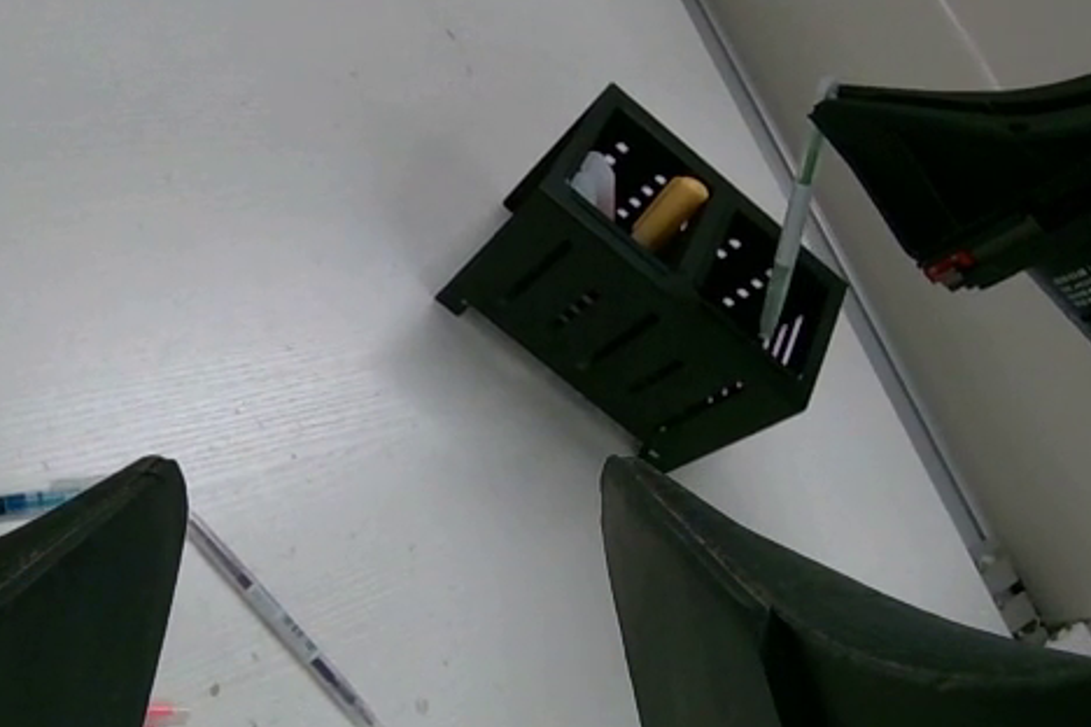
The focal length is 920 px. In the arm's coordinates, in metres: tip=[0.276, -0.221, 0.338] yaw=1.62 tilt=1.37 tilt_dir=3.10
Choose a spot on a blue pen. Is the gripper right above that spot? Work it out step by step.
Blue pen: at (12, 502)
Going straight down, the gripper lands at: (130, 697)
Offset right in the picture ≈ -0.065 m
Offset up in the picture ≈ 0.082 m
Picture right, in the arm's axes = (cos(yaw), sin(yaw)) = (cos(1.62), sin(1.62)) = (-0.049, 0.999)
Picture up, in the arm's axes = (-sin(yaw), cos(yaw)) = (-0.999, -0.049)
Move = offset right * picture right + offset up * picture up = -0.065 * (-0.049, 0.999) + 0.082 * (-0.999, -0.049) = (-0.079, -0.069) m
Goal = tip + move = (0.276, -0.221) + (-0.079, -0.069) = (0.197, -0.290) m
Length of the move = sqrt((-0.079)^2 + (-0.069)^2) = 0.105 m
Lined up (within 0.02 m)? 0.105 >= 0.02, so no
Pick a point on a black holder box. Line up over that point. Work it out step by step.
Black holder box: at (649, 336)
Going straight down, the gripper lands at: (130, 697)
Offset right in the picture ≈ 0.238 m
Offset up in the picture ≈ 0.188 m
Picture right, in the arm's axes = (cos(yaw), sin(yaw)) = (cos(1.62), sin(1.62)) = (-0.049, 0.999)
Picture up, in the arm's axes = (-sin(yaw), cos(yaw)) = (-0.999, -0.049)
Move = offset right * picture right + offset up * picture up = 0.238 * (-0.049, 0.999) + 0.188 * (-0.999, -0.049) = (-0.199, 0.229) m
Goal = tip + move = (0.276, -0.221) + (-0.199, 0.229) = (0.077, 0.008) m
Length of the move = sqrt((-0.199)^2 + 0.229^2) = 0.303 m
Lined up before moving (within 0.02 m)? 0.303 >= 0.02, so no
